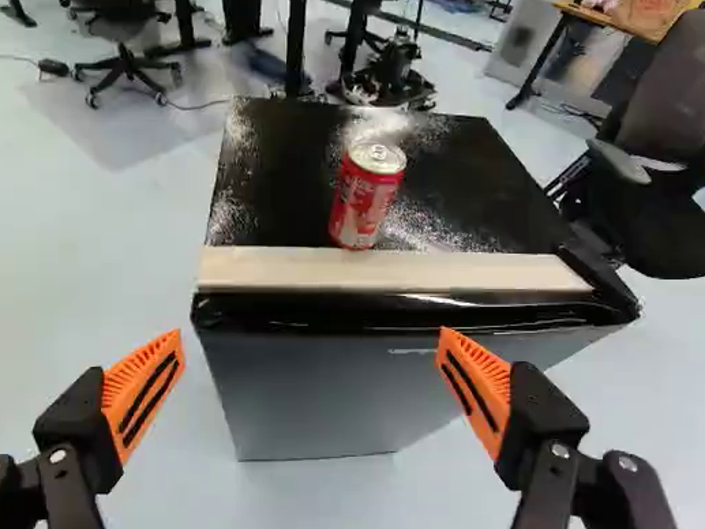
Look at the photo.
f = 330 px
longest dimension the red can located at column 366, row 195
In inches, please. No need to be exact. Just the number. 4
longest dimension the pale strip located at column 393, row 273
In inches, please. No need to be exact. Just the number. 17
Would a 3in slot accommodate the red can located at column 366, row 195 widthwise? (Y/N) Y
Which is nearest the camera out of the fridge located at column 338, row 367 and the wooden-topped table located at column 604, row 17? fridge
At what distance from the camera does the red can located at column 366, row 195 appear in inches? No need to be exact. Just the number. 12
